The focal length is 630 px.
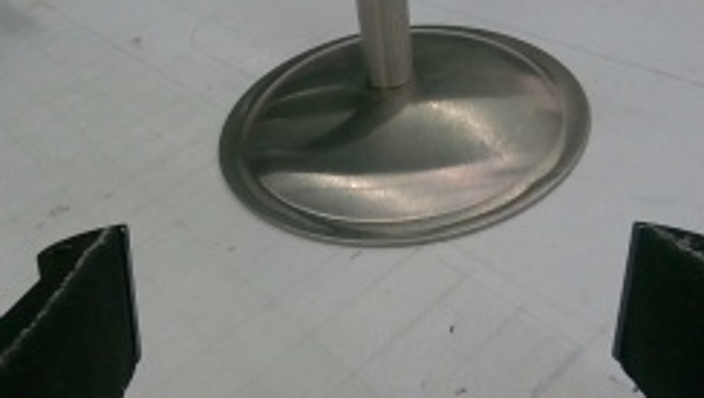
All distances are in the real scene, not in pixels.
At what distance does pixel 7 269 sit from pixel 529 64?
0.723 ft

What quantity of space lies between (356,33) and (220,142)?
10.3 cm

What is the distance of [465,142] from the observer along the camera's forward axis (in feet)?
0.759

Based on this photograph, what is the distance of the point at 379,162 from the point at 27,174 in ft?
0.521

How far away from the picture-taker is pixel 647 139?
0.228 metres

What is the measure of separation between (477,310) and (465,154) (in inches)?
2.60

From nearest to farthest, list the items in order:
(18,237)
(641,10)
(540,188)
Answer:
1. (540,188)
2. (18,237)
3. (641,10)

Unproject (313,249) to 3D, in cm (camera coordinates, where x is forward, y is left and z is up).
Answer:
(21.0, 1.3, -1.7)

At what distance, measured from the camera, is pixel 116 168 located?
0.264 meters

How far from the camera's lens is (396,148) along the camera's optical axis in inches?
9.22

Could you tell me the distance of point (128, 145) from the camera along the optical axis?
277mm

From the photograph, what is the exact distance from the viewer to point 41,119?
30.5cm

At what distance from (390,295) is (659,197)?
92 millimetres

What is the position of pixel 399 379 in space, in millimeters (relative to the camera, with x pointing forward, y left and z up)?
(168, -13, -49)

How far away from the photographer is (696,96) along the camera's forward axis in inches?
9.58

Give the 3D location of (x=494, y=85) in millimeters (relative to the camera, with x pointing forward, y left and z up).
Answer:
(256, -56, 45)

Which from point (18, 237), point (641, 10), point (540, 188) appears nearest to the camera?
point (540, 188)

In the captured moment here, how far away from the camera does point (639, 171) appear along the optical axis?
21.7 centimetres

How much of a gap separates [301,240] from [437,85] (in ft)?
0.300

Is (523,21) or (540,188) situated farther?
(523,21)

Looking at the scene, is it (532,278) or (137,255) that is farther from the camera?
(137,255)

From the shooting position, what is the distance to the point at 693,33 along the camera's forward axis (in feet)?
0.906
